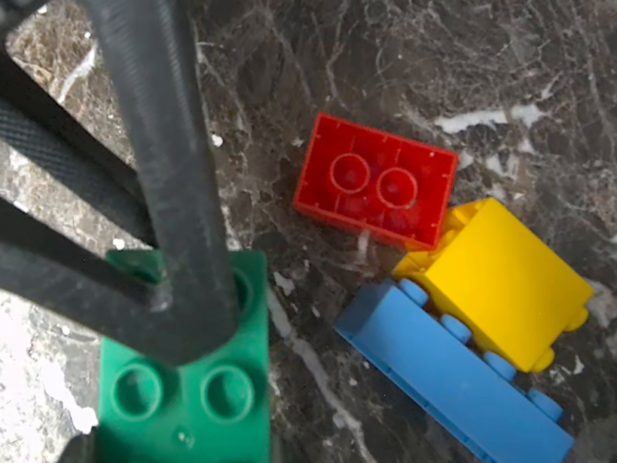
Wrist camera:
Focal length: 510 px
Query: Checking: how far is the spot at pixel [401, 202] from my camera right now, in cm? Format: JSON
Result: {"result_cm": 18.5}
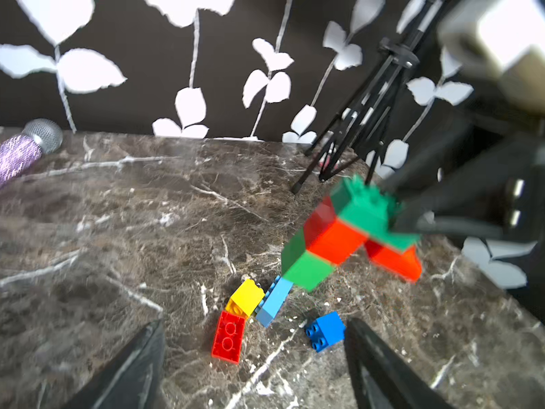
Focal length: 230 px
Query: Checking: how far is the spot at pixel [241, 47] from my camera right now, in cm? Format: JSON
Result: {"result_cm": 50.8}
